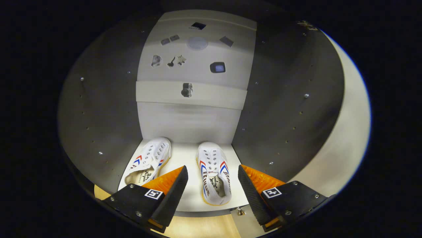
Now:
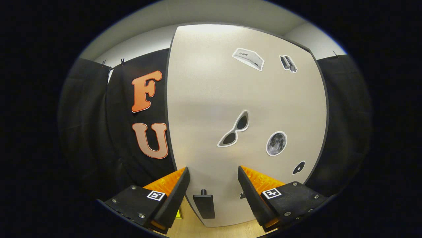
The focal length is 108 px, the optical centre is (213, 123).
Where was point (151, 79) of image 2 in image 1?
out of view
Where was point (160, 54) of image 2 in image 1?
out of view
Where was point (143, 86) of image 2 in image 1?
out of view
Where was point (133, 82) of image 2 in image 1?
out of view
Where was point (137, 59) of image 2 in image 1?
out of view
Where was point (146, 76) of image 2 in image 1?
out of view
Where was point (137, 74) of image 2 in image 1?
out of view
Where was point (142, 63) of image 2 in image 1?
out of view
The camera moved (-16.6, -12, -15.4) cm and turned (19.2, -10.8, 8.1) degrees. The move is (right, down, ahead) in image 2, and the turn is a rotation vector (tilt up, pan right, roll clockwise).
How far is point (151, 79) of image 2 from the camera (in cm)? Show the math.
In image 1: out of view, so can't triangulate
Depth by eye ~ 53.0 cm
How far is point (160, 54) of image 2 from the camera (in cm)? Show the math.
In image 1: out of view, so can't triangulate
Depth by eye ~ 51.3 cm
